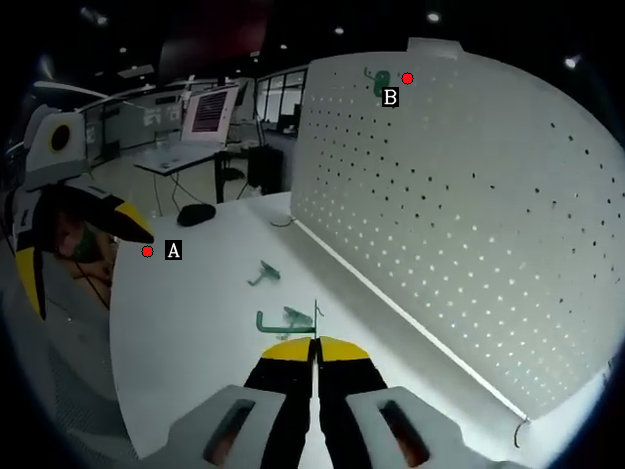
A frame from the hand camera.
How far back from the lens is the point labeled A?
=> 12.5 inches
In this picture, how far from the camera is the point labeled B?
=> 7.2 inches
